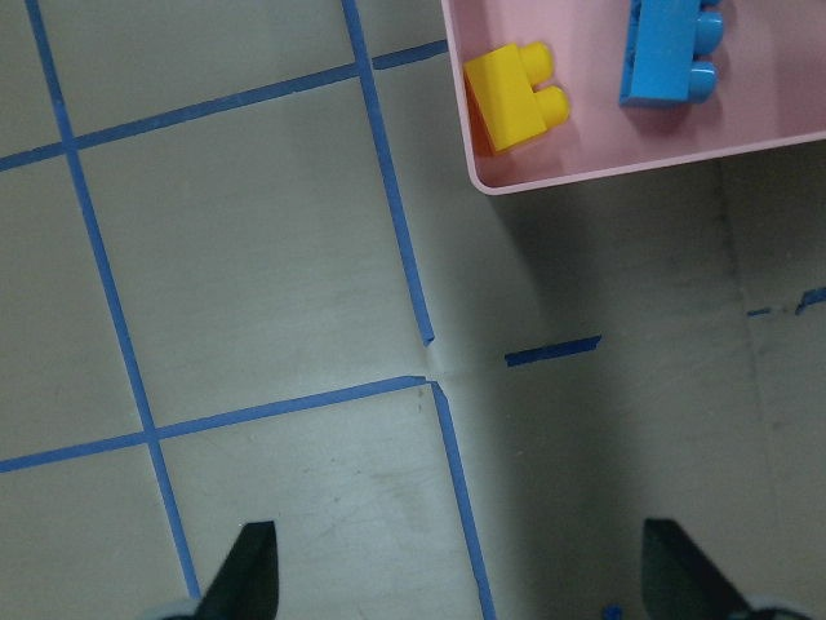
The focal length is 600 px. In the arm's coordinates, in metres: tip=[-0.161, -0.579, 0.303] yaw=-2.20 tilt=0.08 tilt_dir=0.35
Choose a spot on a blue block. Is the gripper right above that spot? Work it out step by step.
Blue block: at (669, 31)
Where the gripper would land: (462, 359)
Offset right in the image ≈ 0.139 m
Offset up in the image ≈ 0.221 m
Image right, in the arm's axes = (cos(yaw), sin(yaw)) = (cos(-2.20), sin(-2.20)) = (-0.589, -0.808)
Image up, in the arm's axes = (-sin(yaw), cos(yaw)) = (0.808, -0.589)
Move = offset right · image right + offset up · image up = 0.139 · (-0.589, -0.808) + 0.221 · (0.808, -0.589) = (0.097, -0.242) m
Goal = tip + move = (-0.161, -0.579) + (0.097, -0.242) = (-0.064, -0.821) m
Length of the move = √(0.097² + (-0.242)²) = 0.261 m
Lined up (within 0.02 m)? 0.261 ≥ 0.02, so no
